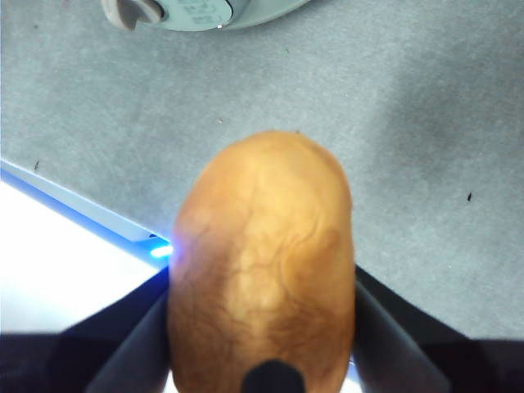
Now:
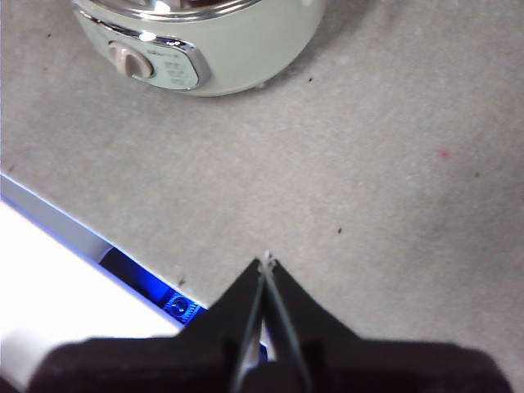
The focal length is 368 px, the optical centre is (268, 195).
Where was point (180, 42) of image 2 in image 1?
out of view
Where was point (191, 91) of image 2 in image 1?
[224, 27]
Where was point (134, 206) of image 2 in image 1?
[185, 194]
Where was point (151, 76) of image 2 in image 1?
[162, 19]
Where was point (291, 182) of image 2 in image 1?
[389, 135]
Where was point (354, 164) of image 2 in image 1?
[486, 93]
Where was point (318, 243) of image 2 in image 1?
[435, 218]
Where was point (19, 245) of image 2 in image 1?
[71, 252]
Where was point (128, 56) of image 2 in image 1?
[122, 1]
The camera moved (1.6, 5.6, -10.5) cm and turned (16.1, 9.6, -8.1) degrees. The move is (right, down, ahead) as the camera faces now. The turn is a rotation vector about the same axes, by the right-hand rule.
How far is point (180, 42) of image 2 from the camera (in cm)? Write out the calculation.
Same point in image 1: out of view, so can't triangulate
Depth by eye ≈ 29.1 cm
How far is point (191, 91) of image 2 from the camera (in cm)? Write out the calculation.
Same point in image 1: (224, 27)
Lens distortion: small
With the camera's turn undone = (224, 27) rotated by (-16.1, -9.6, 8.1) degrees = (182, 129)
Parallax in y = 129 - 91 = 38 px
Pixels from centre = 129 - 195 = -66 px
Depth = (focal length × move down - pixels from centre × move ahead) / parallax = (368 × 5.6 - (-66) × (-10.5)) / 38 = (2060.8 - 693) / 38 = 1367.8 / 38 = 36.0 cm
